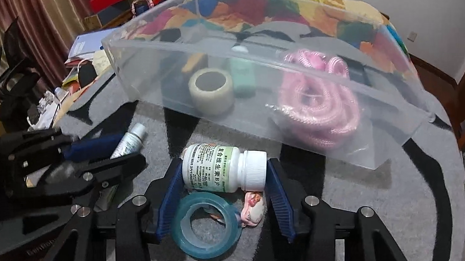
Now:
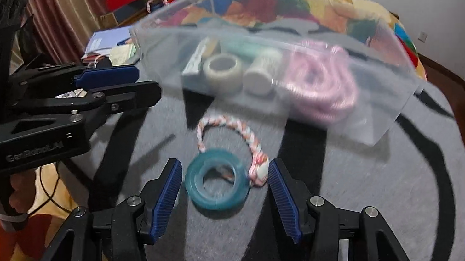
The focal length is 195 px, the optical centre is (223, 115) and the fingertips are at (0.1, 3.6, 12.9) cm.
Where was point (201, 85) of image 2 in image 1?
[185, 104]
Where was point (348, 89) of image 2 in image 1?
[350, 112]
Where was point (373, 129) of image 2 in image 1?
[374, 152]
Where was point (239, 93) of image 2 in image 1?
[228, 115]
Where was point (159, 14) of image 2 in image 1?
[142, 17]
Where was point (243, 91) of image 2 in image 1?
[233, 113]
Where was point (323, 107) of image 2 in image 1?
[322, 132]
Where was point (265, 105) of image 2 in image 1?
[257, 127]
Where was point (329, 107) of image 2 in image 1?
[329, 132]
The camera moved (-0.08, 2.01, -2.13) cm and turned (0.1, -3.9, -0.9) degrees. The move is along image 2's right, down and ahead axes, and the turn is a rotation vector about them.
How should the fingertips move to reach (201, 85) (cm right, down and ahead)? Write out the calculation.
In image 1: (185, 104)
Lens distortion: small
Corrected for the turn = (185, 104) rotated by (-0.1, 3.9, 0.9) degrees = (199, 104)
Parallax in y = 104 - 85 = 19 px
Pixels from centre = 104 - 115 = -11 px
Depth = (focal length * move down - pixels from centre * move ahead) / parallax = (195 * 2.01 - (-11) * (-2.13)) / 19 = (391.95 - 23.43) / 19 = 368.52 / 19 = 19.4 cm
Right of the camera = (x - centre x) * depth / focal length = (201 - 223) * 19.4 / 195 = -2.2 cm
Down from the camera = (y - centre y) * depth / focal length = (85 - 115) * 19.4 / 195 = -3.0 cm
From the fingertips = (right, down, depth) - fingertips = (-2.2, -3.0, 19.4) - (0.1, 3.6, 12.9) = (-2.3, -6.6, 6.5) cm
Between the fingers? no
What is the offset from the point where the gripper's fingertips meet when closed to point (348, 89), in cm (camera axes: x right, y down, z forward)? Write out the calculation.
In image 1: (350, 112)
Lens distortion: too large to triangulate
Depth ≈ 11.3 cm
Right of the camera ≈ 8.6 cm
Down from the camera ≈ -1.8 cm
From the fingertips = (right, down, depth) - fingertips = (8.6, -1.8, 11.3) - (0.1, 3.6, 12.9) = (8.5, -5.4, -1.6) cm
Between the fingers? no
